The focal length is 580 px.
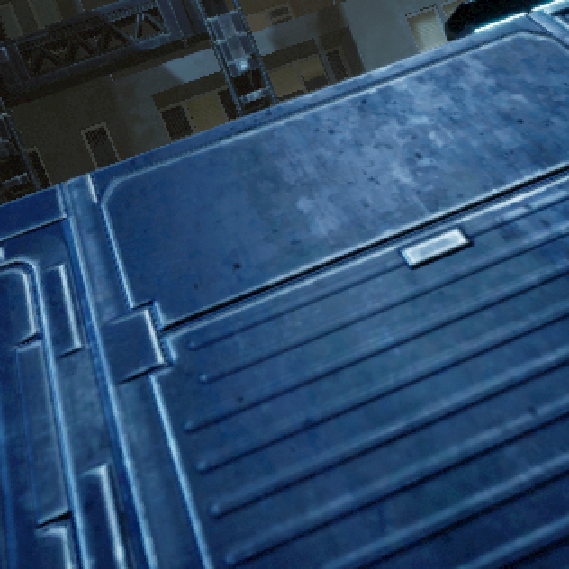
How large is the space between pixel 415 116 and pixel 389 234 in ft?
0.91

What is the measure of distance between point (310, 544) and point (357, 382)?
20cm

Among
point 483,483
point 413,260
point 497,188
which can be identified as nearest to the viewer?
point 483,483

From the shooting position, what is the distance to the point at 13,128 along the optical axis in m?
10.2

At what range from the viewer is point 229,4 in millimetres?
17431

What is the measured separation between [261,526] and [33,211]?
2.23 ft

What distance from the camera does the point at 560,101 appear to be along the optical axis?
0.99 m

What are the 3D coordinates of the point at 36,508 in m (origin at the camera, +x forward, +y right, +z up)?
(0.69, -0.30, -0.27)

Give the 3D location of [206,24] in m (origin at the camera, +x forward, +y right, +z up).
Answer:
(10.61, -1.41, 4.68)

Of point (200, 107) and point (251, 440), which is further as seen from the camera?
point (200, 107)

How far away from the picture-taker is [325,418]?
71cm

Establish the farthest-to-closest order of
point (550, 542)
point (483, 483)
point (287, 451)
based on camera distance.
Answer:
point (287, 451) > point (483, 483) > point (550, 542)

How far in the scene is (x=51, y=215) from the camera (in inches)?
39.3

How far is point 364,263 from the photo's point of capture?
0.84 m

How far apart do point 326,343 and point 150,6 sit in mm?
11563

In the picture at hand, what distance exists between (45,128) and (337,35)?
679 cm

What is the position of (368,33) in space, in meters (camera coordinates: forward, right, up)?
(13.17, 1.89, 5.63)

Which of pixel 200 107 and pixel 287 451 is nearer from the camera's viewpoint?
pixel 287 451

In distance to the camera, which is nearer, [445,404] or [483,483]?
[483,483]

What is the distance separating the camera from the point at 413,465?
66 centimetres

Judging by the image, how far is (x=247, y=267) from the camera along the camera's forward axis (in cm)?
87

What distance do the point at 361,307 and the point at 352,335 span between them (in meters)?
0.05

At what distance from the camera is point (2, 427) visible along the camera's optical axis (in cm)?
76
